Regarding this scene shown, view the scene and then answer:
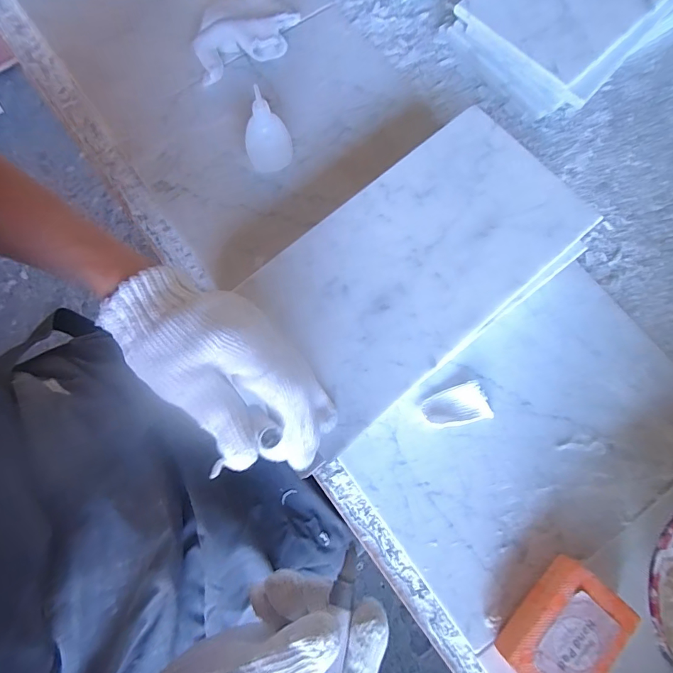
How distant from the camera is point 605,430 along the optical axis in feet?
1.22

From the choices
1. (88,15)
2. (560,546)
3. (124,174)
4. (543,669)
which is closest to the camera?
(543,669)

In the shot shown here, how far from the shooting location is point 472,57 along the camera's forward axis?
482 millimetres

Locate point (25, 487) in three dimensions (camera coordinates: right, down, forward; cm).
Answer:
(-17.9, 8.7, 23.6)

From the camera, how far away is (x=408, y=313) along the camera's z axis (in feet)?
1.07

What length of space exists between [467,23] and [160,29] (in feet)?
1.16

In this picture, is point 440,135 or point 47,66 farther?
point 47,66

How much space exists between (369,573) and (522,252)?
101.2cm

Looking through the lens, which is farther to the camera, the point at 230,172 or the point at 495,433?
the point at 230,172

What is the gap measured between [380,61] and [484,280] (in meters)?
0.33

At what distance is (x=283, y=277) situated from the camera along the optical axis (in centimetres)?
33.4

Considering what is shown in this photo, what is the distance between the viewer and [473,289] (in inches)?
13.08

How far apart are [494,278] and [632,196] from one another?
0.806ft

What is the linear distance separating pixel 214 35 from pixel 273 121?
16.3 cm

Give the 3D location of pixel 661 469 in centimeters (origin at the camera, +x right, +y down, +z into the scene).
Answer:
(28.8, 11.8, 36.7)

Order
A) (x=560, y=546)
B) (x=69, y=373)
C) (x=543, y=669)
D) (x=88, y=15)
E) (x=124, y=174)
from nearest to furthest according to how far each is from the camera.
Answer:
(x=543, y=669)
(x=560, y=546)
(x=69, y=373)
(x=124, y=174)
(x=88, y=15)

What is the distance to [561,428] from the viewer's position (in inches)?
14.70

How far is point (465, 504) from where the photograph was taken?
0.36 m

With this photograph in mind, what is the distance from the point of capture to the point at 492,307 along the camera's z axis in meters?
0.33

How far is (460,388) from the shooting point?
373 millimetres

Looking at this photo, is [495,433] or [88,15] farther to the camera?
[88,15]

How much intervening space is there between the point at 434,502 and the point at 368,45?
51.2 centimetres

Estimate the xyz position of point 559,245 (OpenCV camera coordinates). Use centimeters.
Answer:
(18.4, -7.5, 34.3)
